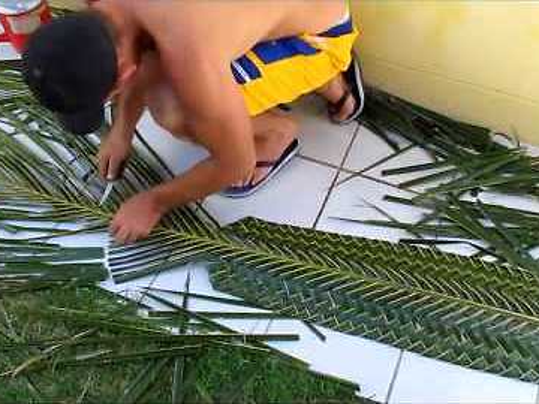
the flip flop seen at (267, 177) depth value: 262 centimetres.
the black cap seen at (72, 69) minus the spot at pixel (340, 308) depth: -39 centimetres.
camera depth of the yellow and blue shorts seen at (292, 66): 245 centimetres.
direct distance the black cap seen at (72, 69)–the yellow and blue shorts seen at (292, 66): 62 centimetres.
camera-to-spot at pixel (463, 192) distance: 257 centimetres.
